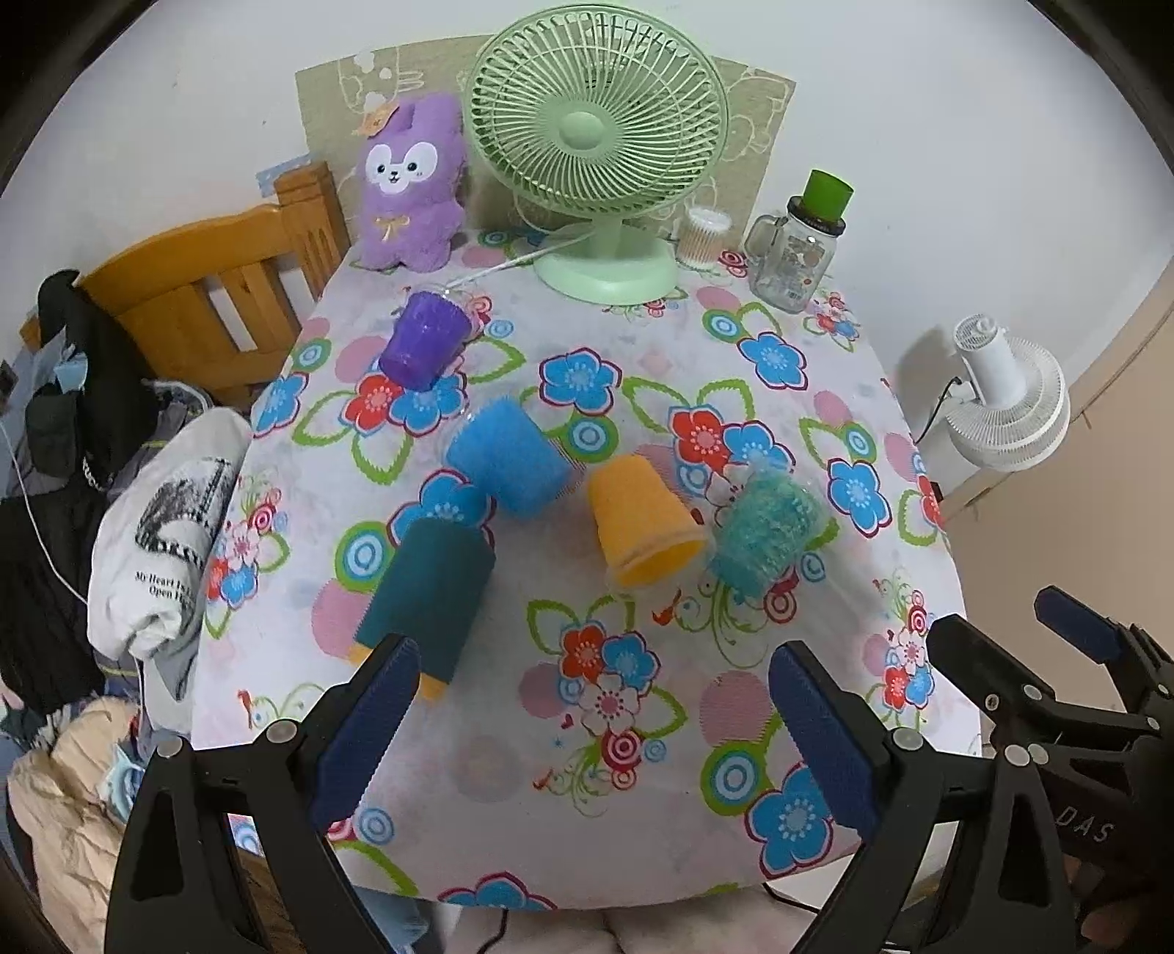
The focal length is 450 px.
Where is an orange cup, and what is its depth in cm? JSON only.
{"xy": [650, 538], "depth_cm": 26.5}
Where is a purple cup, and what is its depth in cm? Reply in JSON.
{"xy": [430, 332], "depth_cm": 34.9}
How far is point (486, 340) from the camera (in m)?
0.419
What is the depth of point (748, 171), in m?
0.441
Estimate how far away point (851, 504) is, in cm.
37.6
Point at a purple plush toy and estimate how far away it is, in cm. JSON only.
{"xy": [409, 166], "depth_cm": 35.8}
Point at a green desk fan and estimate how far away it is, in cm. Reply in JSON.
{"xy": [621, 137], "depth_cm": 25.2}
